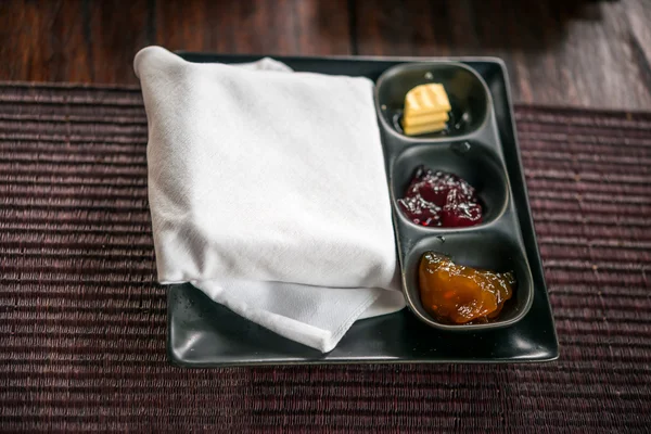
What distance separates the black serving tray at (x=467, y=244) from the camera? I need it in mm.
about 550 mm
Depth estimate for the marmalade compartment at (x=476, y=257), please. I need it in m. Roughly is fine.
about 0.55 m
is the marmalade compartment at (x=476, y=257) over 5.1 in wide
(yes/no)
no
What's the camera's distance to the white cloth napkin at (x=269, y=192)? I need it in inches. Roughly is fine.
about 21 in
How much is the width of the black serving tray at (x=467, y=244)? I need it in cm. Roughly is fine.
about 23 cm
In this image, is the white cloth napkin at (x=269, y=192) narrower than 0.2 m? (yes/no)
yes
